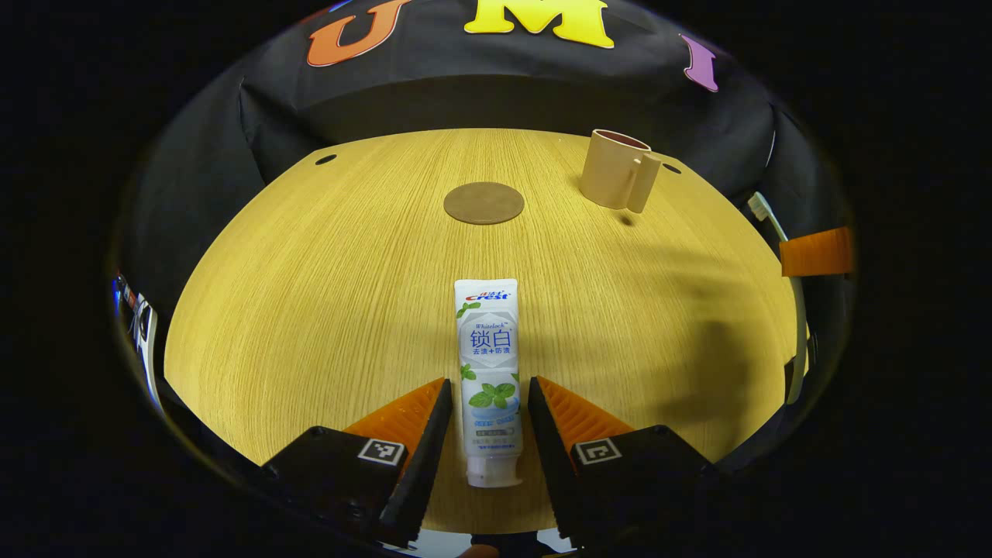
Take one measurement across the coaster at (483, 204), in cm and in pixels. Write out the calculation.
Physical size ≈ 8.9 cm
Edge pixels: (443, 203), (524, 203)
Apparent size = 524 − 443 = 81 px
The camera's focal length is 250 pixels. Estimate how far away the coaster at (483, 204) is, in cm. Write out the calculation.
Depth = focal length × physical size ÷ apparent size = 250 × 8.9 ÷ 81 = 27.5 cm
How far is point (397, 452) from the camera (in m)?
0.06
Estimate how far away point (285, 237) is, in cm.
22.2
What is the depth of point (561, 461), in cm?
6.8
